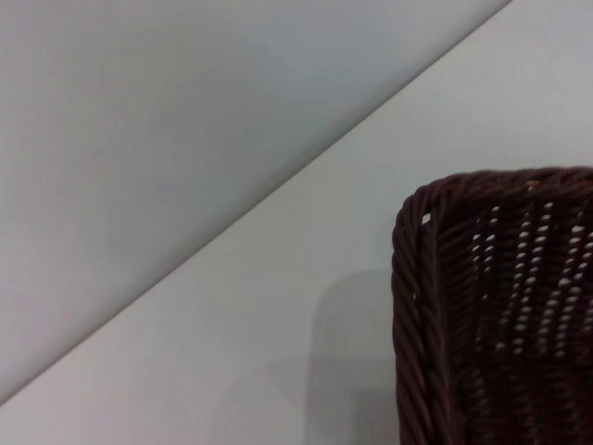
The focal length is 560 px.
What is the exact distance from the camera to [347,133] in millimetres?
435

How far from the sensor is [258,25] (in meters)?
0.310

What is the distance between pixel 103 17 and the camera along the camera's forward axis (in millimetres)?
243

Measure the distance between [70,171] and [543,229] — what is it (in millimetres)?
219

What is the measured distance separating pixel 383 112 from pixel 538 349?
0.213 metres

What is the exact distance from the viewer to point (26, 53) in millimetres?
227

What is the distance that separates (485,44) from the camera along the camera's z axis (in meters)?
0.480

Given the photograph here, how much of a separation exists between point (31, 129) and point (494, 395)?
0.818ft

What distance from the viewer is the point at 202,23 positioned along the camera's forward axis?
28.2 cm

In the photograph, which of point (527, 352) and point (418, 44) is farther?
point (418, 44)

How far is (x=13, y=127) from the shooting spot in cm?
23.9

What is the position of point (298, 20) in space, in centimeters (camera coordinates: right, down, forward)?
(0.5, -11.9, 33.0)

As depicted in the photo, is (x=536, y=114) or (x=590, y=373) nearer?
(x=590, y=373)

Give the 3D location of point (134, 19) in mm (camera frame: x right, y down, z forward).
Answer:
(-69, -92, 254)

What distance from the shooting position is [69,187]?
274 mm

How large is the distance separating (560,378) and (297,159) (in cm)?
21.3

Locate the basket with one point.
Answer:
(417, 306)
